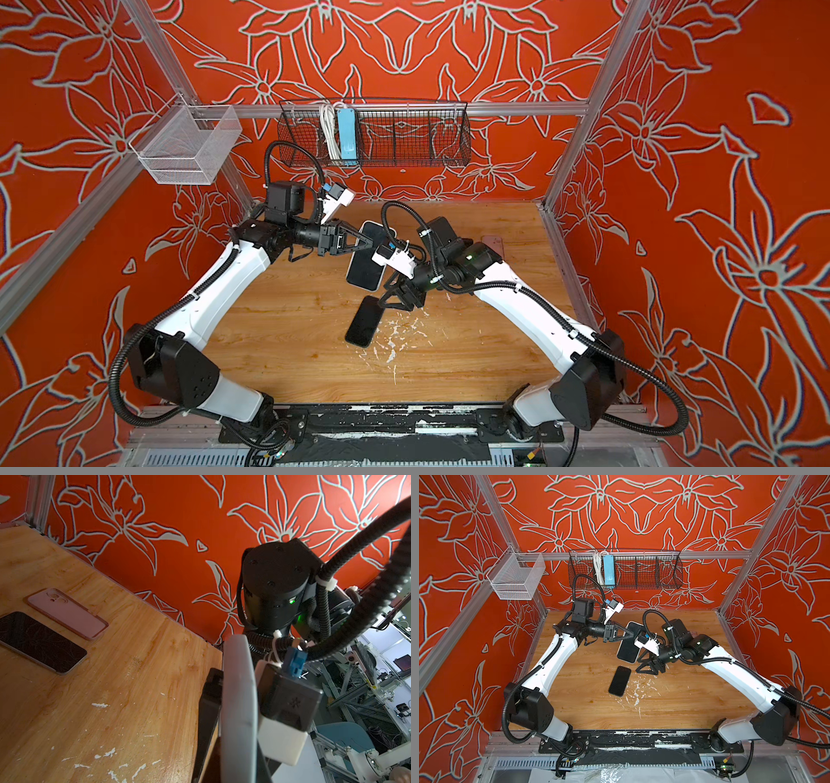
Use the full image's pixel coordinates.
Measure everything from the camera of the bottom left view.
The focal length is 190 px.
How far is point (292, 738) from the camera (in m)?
0.11
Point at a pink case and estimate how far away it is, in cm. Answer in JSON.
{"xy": [67, 612], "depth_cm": 45.6}
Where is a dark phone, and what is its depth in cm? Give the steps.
Pixel: (35, 642)
Endpoints: (25, 656), (43, 624)
Apparent size = sqrt((43 - 25)^2 + (656 - 624)^2) = 37 px
Actual size ≈ 7.2 cm
Distance from the camera = focal length * actual size / apparent size = 190 * 7.2 / 37 = 37.0 cm
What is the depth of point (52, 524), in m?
0.61
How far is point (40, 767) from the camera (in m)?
0.29
